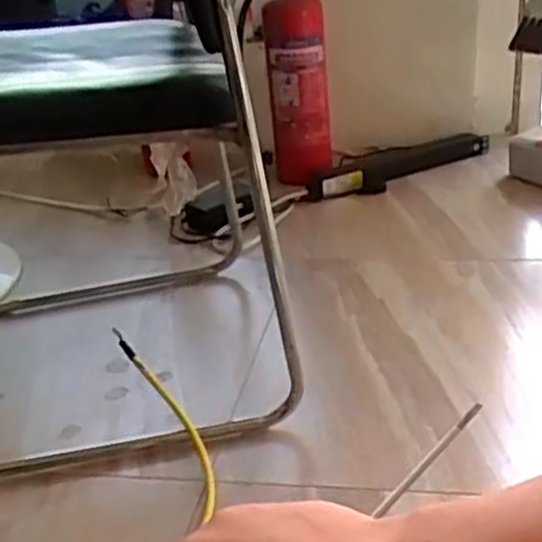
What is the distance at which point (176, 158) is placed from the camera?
0.878 m

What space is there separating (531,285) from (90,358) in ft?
2.392

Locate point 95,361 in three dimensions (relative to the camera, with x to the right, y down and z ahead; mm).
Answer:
(-257, 133, 1167)

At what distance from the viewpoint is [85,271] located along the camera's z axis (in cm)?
150.3

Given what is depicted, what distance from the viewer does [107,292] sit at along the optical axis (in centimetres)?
130.9

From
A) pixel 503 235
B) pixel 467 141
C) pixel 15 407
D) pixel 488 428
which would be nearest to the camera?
pixel 488 428

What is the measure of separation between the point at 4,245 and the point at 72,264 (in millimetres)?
159

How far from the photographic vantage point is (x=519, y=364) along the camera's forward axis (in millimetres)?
1110

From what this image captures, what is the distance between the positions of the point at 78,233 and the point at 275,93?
1.772 ft

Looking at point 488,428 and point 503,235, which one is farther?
point 503,235

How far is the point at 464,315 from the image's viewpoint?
3.872ft

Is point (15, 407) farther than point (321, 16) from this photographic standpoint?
No

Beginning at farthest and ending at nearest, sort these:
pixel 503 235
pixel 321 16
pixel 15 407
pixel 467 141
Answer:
pixel 467 141 → pixel 321 16 → pixel 503 235 → pixel 15 407

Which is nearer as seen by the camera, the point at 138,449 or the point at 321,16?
the point at 138,449

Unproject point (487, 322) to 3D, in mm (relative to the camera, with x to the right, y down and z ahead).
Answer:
(328, 78, 1165)

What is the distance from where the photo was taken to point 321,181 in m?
1.698

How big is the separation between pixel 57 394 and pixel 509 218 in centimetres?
91.0

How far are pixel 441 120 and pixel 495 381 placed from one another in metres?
0.966

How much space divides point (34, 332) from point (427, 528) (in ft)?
3.685

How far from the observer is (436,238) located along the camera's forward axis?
4.694 feet

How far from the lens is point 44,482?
3.194 feet

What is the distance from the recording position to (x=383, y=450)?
0.945 m

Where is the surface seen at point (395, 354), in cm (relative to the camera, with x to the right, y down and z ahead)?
(17.9, 12.1, 111.3)
